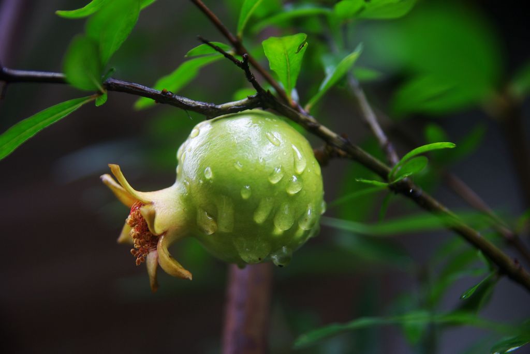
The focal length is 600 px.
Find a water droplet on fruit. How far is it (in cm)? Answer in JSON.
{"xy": [225, 214], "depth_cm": 17.6}
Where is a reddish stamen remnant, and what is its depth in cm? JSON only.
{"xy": [140, 234], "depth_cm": 18.9}
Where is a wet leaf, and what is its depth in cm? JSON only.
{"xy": [286, 58], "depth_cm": 18.3}
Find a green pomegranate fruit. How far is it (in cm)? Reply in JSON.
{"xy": [229, 196], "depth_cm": 17.4}
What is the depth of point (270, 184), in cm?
17.5
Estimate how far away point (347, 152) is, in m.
0.19
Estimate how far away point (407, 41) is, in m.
0.17
